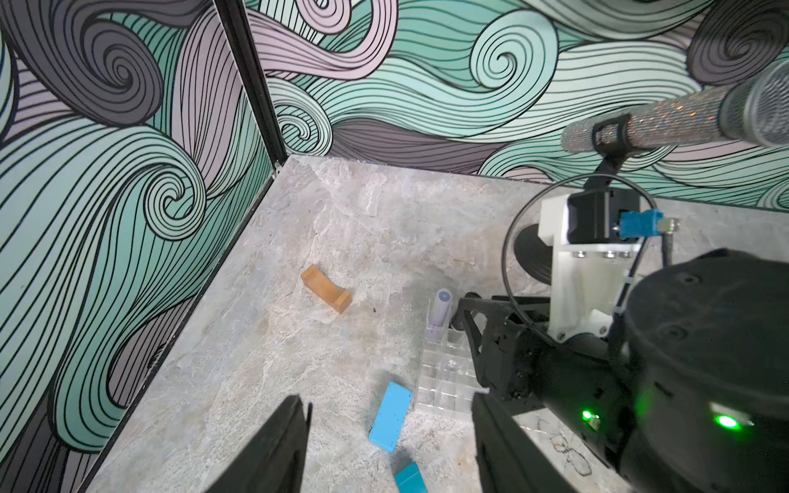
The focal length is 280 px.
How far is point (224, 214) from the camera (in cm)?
49.0
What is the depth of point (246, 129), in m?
0.523
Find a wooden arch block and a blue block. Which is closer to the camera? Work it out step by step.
Wooden arch block: at (326, 289), depth ≈ 39.5 cm
Blue block: at (390, 416), depth ≈ 28.9 cm
Comparison: 28.9 < 39.5
Closer: blue block
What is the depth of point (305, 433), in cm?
9.2
